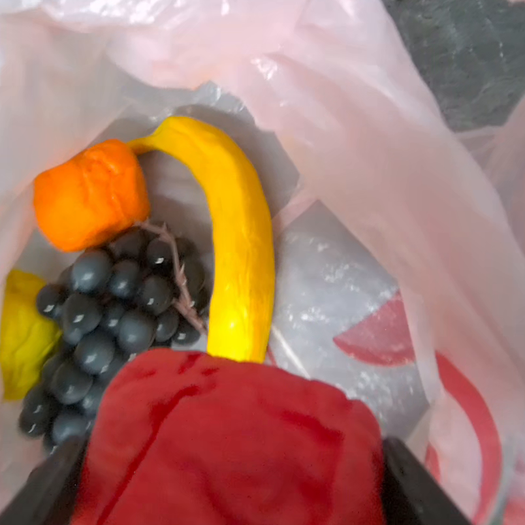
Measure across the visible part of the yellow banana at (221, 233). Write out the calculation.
Actual span ~ 13.4 cm
Opposite edges: (176, 116), (266, 351)
Apparent span = sqrt((266 - 176)**2 + (351 - 116)**2) = 252 px
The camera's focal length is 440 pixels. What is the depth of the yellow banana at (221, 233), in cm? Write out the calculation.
Depth = focal length * actual span / apparent span = 440 * 13.4 / 252 = 23.4 cm
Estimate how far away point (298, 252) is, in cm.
23.7
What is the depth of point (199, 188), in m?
0.27
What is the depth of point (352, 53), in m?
0.11
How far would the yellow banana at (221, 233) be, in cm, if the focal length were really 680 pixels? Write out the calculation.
Depth = focal length * actual span / apparent span = 680 * 13.4 / 252 = 36.2 cm
